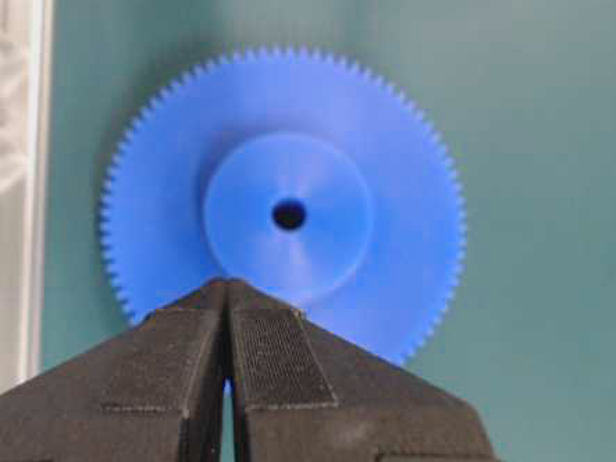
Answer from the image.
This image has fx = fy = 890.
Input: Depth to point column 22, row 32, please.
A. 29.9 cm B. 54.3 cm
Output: A.
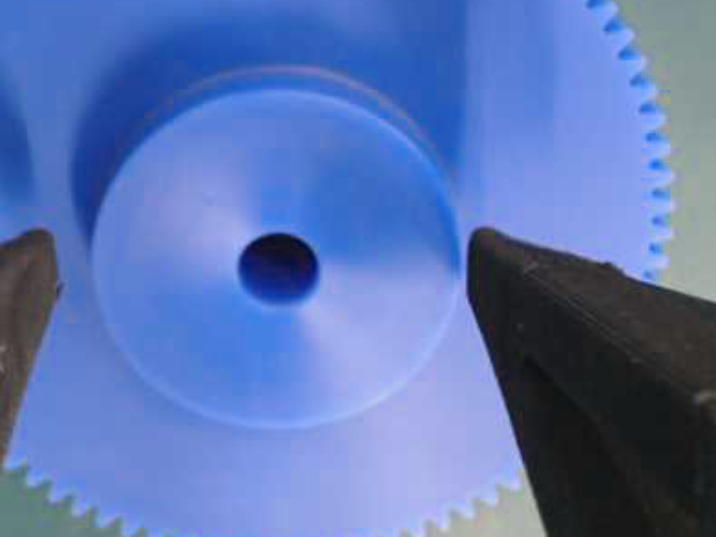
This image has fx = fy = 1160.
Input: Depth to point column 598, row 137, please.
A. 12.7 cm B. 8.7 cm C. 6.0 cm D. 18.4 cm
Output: D.
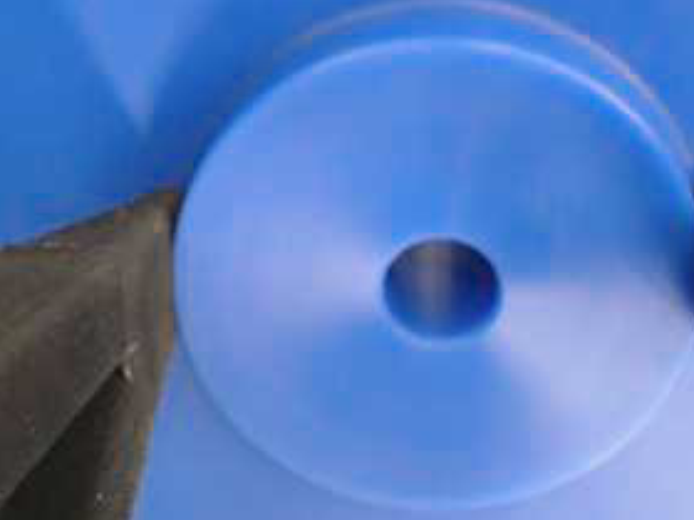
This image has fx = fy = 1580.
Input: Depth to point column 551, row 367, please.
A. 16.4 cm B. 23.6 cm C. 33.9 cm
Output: A.
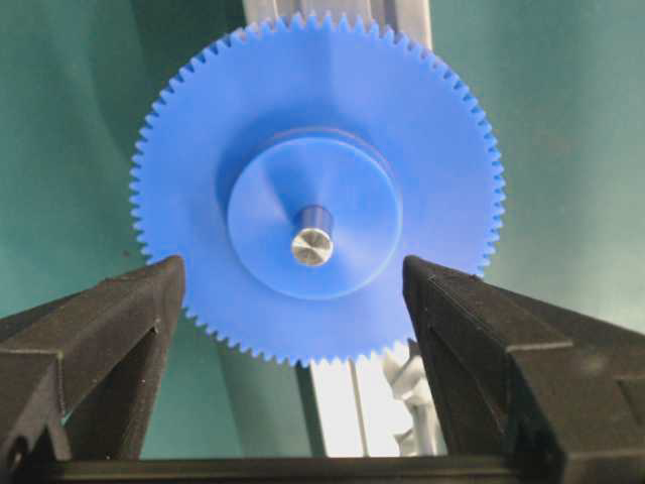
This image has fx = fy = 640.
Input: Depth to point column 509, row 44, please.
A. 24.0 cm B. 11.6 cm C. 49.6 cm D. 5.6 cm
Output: A.
